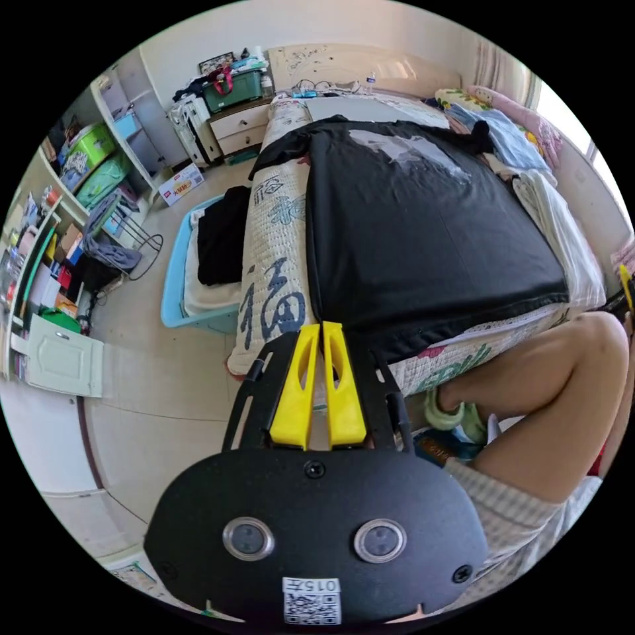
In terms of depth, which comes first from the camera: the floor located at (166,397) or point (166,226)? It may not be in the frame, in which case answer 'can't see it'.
the floor located at (166,397)
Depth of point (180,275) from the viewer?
about 61.1 centimeters
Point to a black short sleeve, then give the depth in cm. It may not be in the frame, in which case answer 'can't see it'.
(423,239), 21.2 centimeters
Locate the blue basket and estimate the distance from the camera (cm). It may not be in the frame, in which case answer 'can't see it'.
(173,278), 57.8 centimeters
